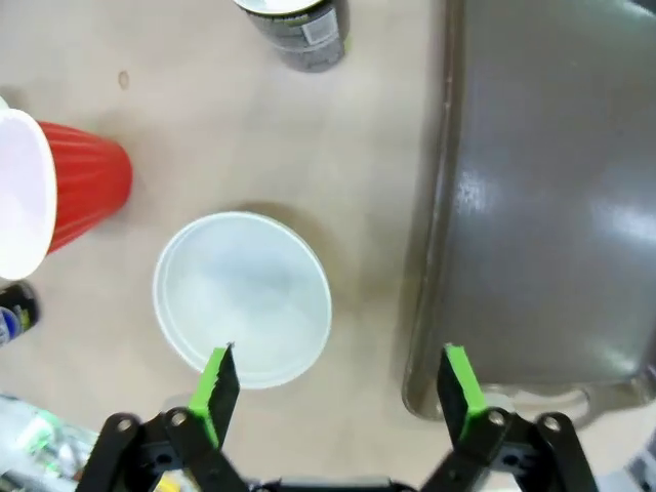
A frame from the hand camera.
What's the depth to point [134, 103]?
23.5 cm
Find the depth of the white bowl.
26.4 cm
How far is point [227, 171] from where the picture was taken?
24.4 cm
